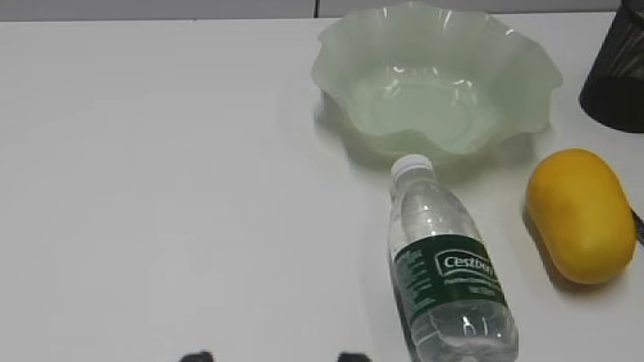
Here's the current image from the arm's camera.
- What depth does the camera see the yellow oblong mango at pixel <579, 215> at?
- The camera is 42.7 cm from the yellow oblong mango at pixel <579, 215>.
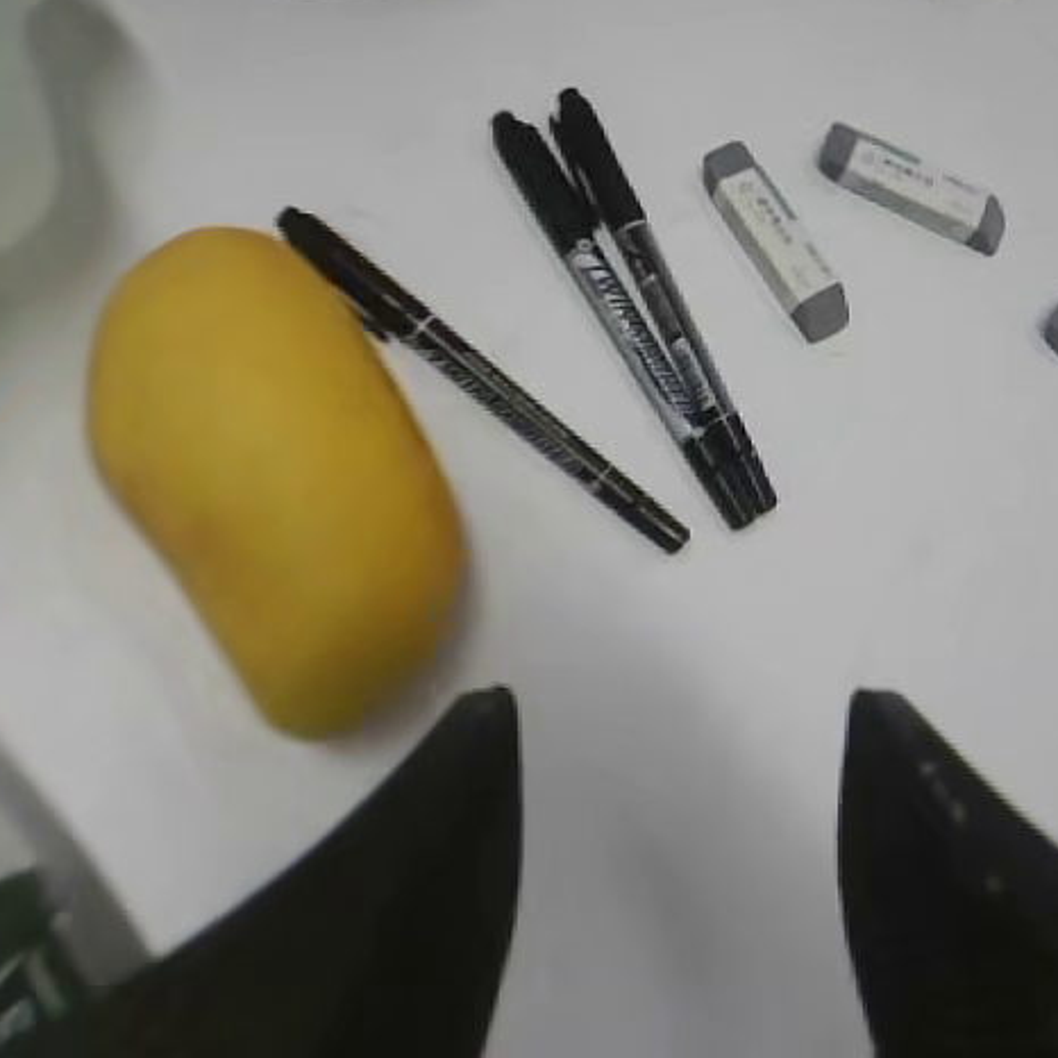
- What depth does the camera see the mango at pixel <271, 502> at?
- The camera is 22.6 cm from the mango at pixel <271, 502>.
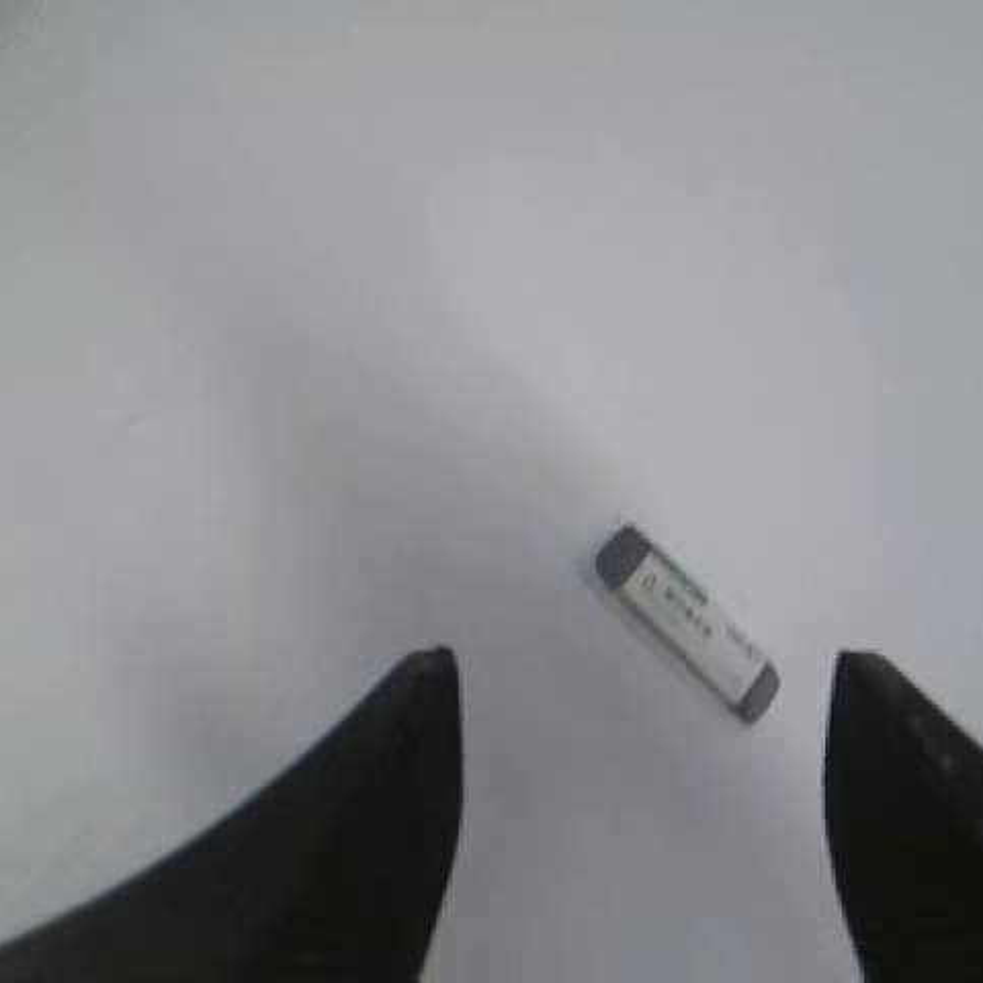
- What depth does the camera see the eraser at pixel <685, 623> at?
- The camera is 26.9 cm from the eraser at pixel <685, 623>.
